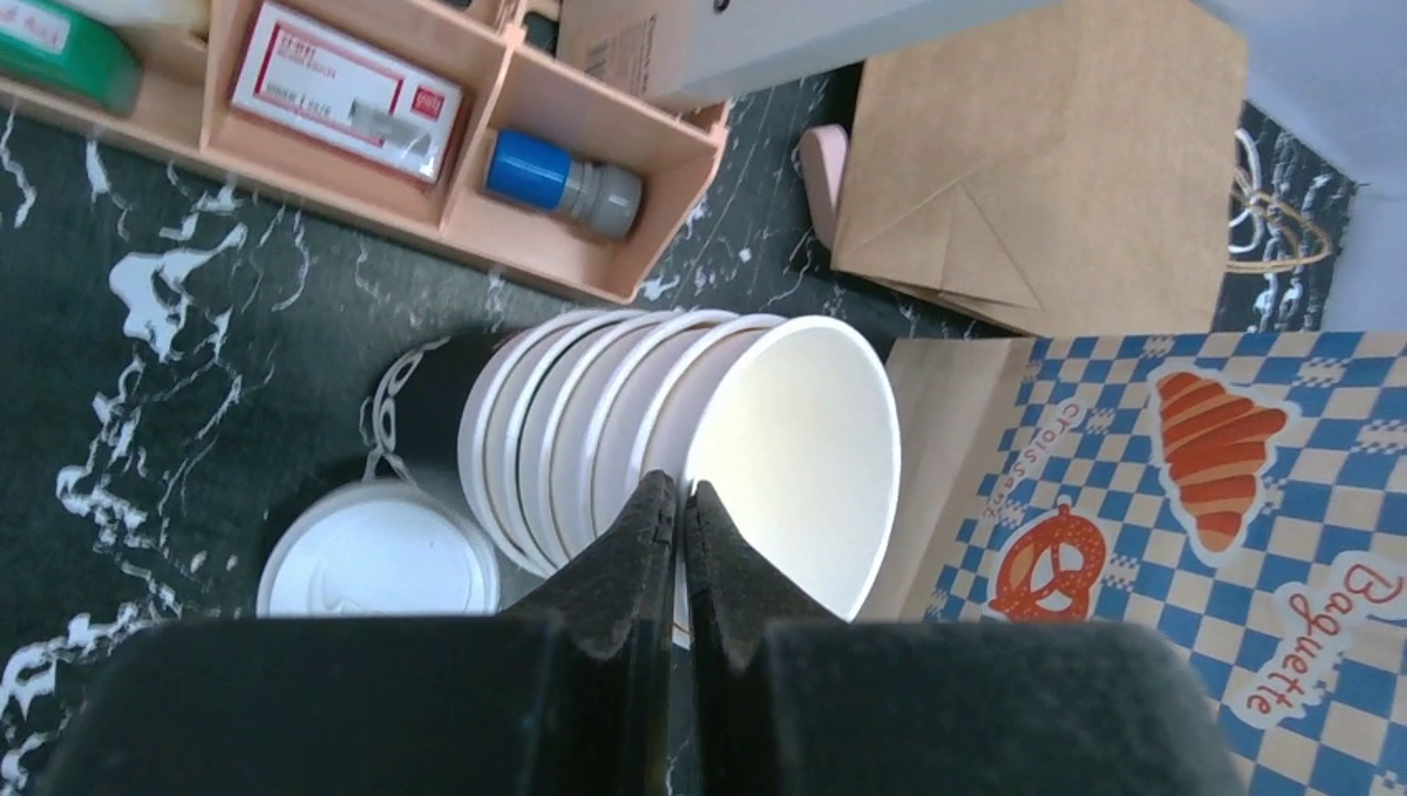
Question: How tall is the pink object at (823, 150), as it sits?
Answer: It's 2.3 centimeters tall.

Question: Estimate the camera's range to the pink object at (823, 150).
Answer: Looks like 36.8 centimeters.

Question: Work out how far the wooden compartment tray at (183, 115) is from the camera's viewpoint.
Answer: 25.7 centimeters, roughly.

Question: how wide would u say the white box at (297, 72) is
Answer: Roughly 3.8 centimeters.

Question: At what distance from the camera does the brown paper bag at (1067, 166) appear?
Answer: It's 42.8 centimeters away.

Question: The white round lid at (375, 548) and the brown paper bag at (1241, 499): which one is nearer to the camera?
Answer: It looks like the brown paper bag is nearer.

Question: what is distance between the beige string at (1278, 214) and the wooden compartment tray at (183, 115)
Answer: Approximately 76.6 centimeters.

